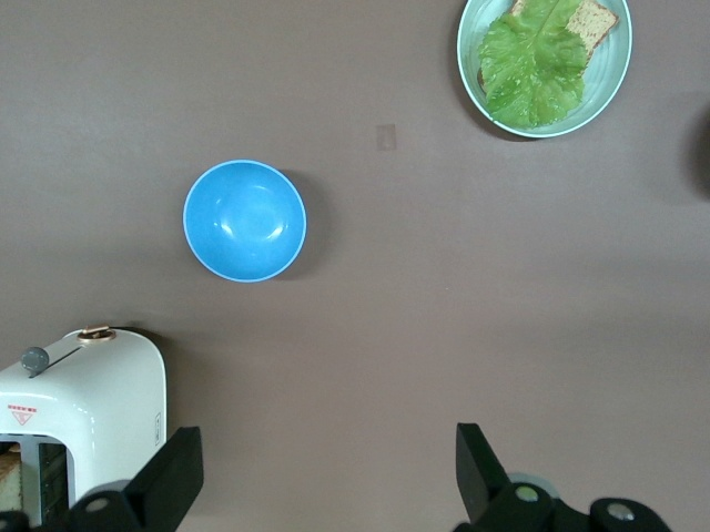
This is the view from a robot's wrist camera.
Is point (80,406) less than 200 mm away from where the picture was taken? No
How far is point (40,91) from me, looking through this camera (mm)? 490 mm
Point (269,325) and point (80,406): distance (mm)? 217 mm
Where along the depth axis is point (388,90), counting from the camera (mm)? 500 mm
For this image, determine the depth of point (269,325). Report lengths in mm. 548 mm
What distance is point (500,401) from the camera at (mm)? 575 mm
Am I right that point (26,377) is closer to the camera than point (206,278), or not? Yes
